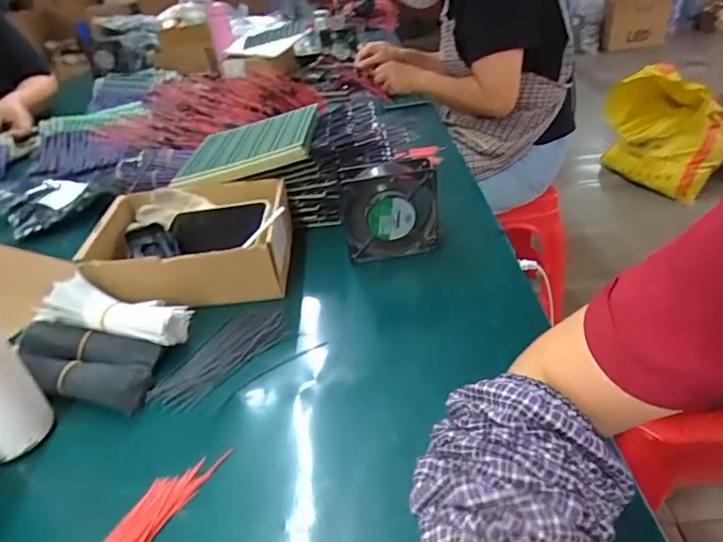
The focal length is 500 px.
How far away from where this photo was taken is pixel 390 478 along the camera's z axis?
1.336 ft

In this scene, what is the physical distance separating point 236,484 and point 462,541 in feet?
0.737

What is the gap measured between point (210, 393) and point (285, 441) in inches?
4.29

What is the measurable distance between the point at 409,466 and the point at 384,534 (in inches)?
2.33

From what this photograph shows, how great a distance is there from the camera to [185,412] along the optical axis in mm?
495

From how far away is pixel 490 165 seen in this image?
1.169m

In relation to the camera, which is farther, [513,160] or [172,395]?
[513,160]

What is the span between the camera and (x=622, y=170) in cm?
231.5

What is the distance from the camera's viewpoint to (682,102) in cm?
204.5

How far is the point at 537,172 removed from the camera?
4.051 ft

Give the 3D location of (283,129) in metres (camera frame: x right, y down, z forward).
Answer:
(-0.121, -0.222, 0.793)

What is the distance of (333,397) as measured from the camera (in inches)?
18.90

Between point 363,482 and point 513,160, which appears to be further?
point 513,160

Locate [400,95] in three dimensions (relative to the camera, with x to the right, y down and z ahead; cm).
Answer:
(9.8, -43.4, 123.1)

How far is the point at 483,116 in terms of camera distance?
3.842ft

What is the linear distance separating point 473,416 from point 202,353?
348 mm

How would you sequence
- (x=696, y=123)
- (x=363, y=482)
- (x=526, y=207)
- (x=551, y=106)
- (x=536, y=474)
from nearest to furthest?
(x=536, y=474) → (x=363, y=482) → (x=551, y=106) → (x=526, y=207) → (x=696, y=123)

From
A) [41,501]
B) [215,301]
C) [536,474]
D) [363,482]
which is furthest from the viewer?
[215,301]

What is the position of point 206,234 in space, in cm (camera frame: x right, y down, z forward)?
(-21.1, -5.0, 69.9)

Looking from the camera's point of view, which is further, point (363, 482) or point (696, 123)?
point (696, 123)

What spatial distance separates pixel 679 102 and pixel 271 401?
7.460 ft

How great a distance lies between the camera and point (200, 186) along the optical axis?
2.319 ft

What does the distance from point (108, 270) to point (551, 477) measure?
0.502m
